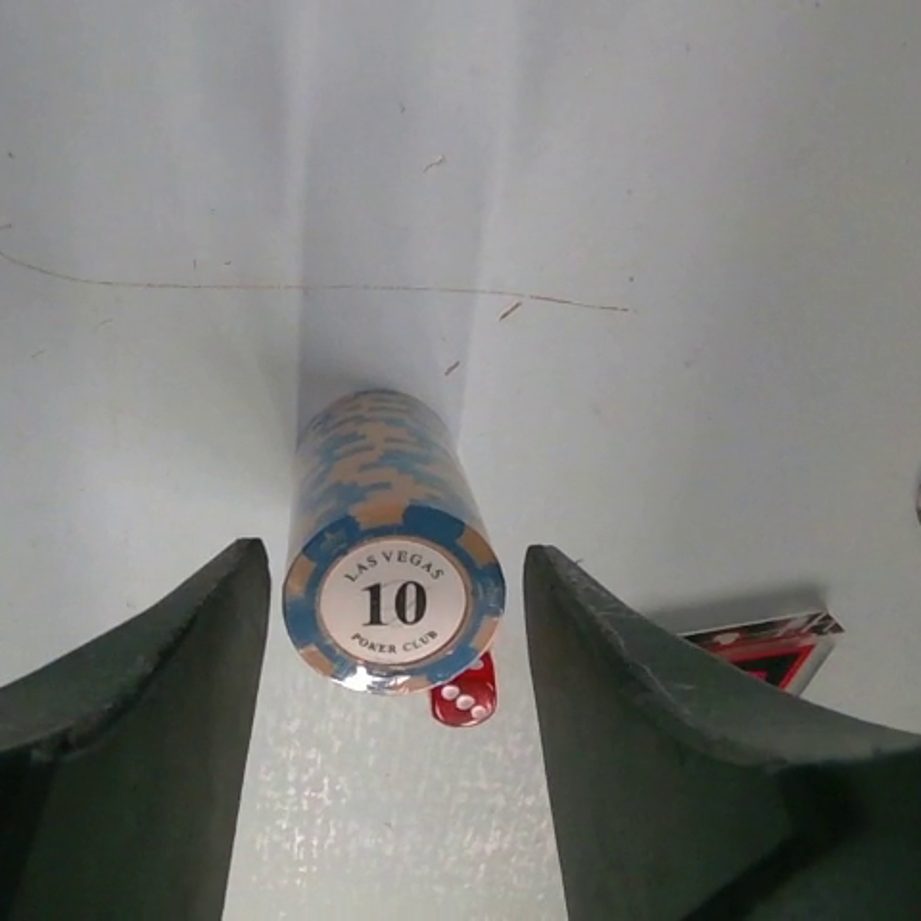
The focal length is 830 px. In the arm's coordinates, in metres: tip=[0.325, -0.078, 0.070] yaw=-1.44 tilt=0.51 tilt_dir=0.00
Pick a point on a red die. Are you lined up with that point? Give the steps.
Red die: pixel (453, 714)
Spot straight below the gripper: (387, 560)
Error right in the image ≈ 0.020 m
Error up in the image ≈ -0.072 m
Image right, in the arm's axes = (cos(yaw), sin(yaw)) = (cos(-1.44), sin(-1.44)) = (0.130, -0.991)
Image up, in the arm's axes = (-sin(yaw), cos(yaw)) = (0.991, 0.130)
Move = error right * image right + error up * image up = 0.020 * (0.130, -0.991) + (-0.072) * (0.991, 0.130) = (-0.069, -0.029) m
Target = tip + move = (0.325, -0.078) + (-0.069, -0.029) = (0.256, -0.107) m
Distance to move = sqrt((-0.069)^2 + (-0.029)^2) = 0.075 m
Lined up (within 0.02 m)? 0.075 >= 0.02, so no
